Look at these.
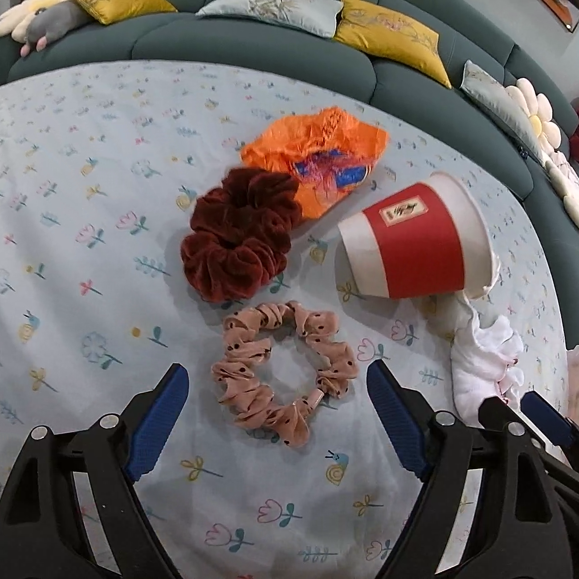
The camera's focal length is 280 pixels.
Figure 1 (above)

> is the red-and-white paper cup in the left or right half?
right
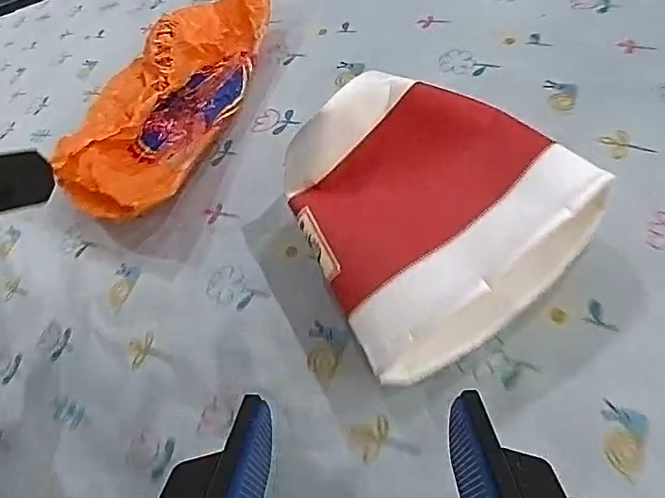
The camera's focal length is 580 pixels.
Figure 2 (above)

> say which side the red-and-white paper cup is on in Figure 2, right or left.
right
